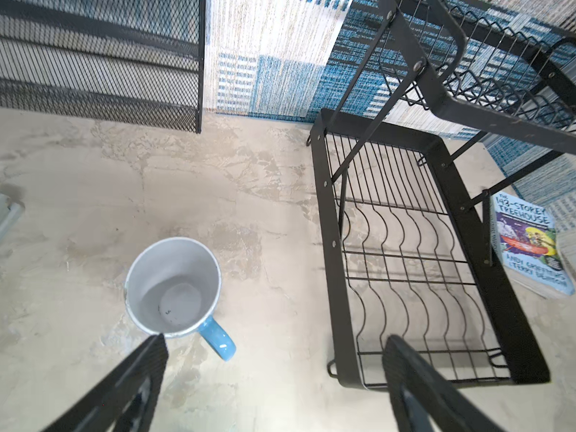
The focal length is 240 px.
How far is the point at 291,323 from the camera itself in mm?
329

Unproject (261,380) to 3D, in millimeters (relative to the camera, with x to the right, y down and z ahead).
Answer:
(-32, 181, 290)

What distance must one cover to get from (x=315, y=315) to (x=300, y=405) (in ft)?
0.318

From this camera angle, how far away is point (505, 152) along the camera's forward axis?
2.372 feet

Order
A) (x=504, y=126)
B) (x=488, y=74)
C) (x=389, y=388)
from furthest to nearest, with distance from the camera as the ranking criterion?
1. (x=488, y=74)
2. (x=504, y=126)
3. (x=389, y=388)

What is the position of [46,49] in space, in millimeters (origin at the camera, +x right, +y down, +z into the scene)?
(-340, -219, 320)

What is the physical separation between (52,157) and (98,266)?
0.175 m

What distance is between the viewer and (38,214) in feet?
0.958

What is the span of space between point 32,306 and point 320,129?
461 millimetres

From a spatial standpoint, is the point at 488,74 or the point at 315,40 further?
the point at 488,74

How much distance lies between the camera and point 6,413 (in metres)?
0.214

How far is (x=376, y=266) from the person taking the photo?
40.2 cm

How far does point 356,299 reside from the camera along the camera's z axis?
0.368 m

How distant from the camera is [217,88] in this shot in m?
0.449

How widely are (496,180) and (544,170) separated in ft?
0.438

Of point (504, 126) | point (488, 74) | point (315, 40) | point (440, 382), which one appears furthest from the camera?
point (488, 74)

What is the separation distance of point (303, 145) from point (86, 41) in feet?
1.210

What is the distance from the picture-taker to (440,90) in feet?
0.703

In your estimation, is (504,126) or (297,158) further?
(297,158)

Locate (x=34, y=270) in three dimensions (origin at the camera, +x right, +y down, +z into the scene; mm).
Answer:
(-291, 59, 266)

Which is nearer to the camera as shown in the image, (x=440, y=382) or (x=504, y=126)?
(x=440, y=382)

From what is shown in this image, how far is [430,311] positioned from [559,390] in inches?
9.39

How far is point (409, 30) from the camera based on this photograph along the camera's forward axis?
9.96 inches
